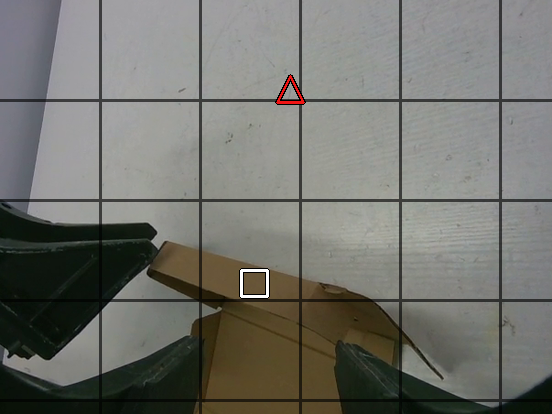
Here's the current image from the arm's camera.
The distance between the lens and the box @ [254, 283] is 7.5 inches.
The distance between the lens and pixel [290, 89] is 12.2 inches.
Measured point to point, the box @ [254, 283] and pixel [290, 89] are 7.4 inches apart.
